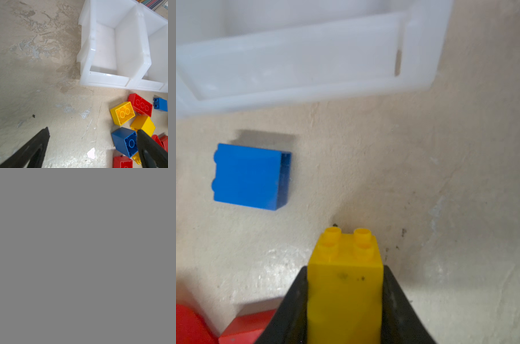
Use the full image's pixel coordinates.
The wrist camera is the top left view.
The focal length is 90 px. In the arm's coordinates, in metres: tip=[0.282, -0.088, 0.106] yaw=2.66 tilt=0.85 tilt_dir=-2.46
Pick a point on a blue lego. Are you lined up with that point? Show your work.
Blue lego: pixel (123, 139)
Where the gripper would land, going straight down: (71, 125)
Gap right in the picture: about 0.088 m
Gap up in the picture: about -0.024 m
Picture right, in the arm's axes = (cos(yaw), sin(yaw)) = (cos(2.66), sin(2.66)) = (-0.886, 0.463)
Picture up, in the arm's axes = (-sin(yaw), cos(yaw)) = (-0.463, -0.886)
Move = gap right * picture right + gap up * picture up = 0.088 * (-0.886, 0.463) + (-0.024) * (-0.463, -0.886) = (-0.067, 0.062) m
Target = tip + move = (0.282, -0.088) + (-0.067, 0.062) = (0.215, -0.026) m
Distance to move = sqrt((-0.067)^2 + 0.062^2) = 0.091 m
Lined up (within 0.02 m)? 0.091 >= 0.02, so no
